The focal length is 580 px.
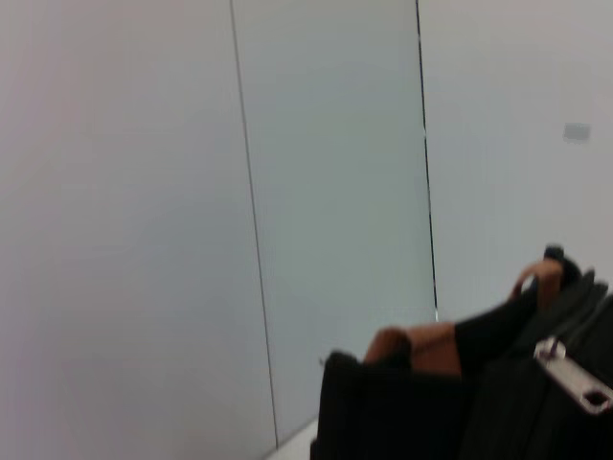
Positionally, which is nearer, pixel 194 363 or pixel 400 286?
pixel 194 363

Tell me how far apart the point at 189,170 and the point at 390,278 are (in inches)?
14.69

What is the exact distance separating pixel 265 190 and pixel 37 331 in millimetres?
240

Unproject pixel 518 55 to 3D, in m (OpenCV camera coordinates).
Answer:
(0.280, -0.228, 0.756)

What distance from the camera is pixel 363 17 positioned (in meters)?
0.69

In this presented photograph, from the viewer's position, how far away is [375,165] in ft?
2.35

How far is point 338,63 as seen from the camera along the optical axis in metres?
0.64

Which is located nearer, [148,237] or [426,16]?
[148,237]

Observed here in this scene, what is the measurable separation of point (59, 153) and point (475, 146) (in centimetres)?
59.0

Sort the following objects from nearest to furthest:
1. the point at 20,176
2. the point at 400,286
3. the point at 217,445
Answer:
the point at 20,176, the point at 217,445, the point at 400,286

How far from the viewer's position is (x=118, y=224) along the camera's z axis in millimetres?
405

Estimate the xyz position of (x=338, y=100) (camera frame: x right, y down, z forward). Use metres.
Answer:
(0.042, -0.146, 0.642)

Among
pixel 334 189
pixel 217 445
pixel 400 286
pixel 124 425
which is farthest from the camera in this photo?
pixel 400 286

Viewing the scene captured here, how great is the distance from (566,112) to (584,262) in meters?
0.19

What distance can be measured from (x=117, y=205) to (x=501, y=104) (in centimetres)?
56.3

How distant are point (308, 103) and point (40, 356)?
35.3 centimetres

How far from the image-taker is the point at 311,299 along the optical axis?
1.972ft

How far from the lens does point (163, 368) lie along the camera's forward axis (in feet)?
1.44

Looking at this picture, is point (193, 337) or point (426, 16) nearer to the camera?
point (193, 337)

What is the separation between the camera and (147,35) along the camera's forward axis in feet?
1.40

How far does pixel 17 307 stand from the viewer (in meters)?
0.35

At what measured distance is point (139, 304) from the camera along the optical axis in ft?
1.38

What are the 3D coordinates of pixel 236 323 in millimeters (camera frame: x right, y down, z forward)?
(-55, 79, 504)
